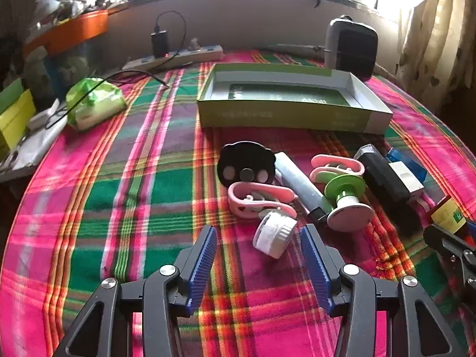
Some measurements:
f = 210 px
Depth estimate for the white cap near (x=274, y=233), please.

0.116 meters

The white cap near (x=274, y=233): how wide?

0.020 meters

